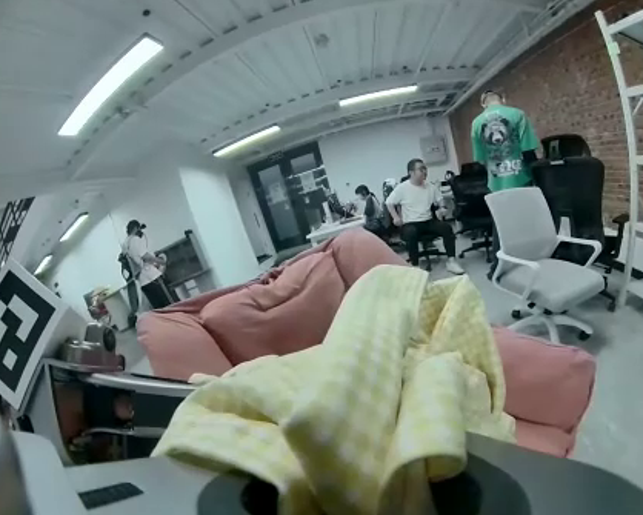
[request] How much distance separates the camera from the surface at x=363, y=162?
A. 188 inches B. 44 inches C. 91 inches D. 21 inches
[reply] A
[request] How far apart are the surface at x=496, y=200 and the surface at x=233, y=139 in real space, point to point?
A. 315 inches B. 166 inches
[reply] B
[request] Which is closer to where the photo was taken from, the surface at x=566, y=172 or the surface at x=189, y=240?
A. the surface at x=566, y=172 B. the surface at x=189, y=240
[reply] A
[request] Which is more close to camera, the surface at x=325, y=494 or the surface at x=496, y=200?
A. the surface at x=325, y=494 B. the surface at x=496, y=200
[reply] A
